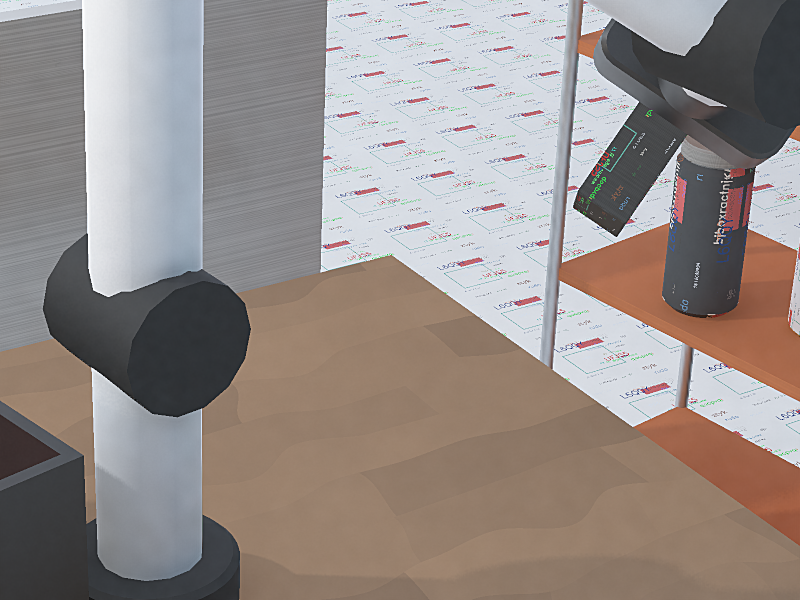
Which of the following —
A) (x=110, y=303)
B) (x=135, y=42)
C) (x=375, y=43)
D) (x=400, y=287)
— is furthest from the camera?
(x=375, y=43)

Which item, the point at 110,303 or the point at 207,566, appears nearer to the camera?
the point at 110,303

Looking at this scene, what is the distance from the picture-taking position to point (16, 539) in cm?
104.0

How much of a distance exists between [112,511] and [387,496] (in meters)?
0.230

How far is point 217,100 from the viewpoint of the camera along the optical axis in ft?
5.471

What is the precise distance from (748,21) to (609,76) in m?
0.246

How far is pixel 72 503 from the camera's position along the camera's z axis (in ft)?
3.474

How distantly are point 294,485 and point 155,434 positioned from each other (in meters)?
0.221

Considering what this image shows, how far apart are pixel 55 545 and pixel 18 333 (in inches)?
24.18

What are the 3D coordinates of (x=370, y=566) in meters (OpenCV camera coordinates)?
(-0.018, 0.165, 1.273)

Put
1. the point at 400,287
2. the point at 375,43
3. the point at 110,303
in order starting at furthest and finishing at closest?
the point at 375,43 → the point at 400,287 → the point at 110,303

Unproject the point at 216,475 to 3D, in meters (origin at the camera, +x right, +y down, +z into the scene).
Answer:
(-0.121, 0.116, 1.359)

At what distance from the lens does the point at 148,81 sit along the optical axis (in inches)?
41.38

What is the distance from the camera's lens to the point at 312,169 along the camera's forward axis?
5.740 ft

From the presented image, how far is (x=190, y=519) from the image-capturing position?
1.186m

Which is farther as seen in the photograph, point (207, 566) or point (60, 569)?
point (207, 566)

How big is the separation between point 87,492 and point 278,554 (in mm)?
142

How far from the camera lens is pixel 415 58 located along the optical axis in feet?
13.527

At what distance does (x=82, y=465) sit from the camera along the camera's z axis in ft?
3.459

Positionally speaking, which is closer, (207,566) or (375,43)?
(207,566)

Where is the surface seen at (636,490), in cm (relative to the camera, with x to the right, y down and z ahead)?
(15.7, 12.6, 136.3)

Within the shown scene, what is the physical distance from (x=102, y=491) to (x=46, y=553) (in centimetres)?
12.1

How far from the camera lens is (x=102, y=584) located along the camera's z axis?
1.185m
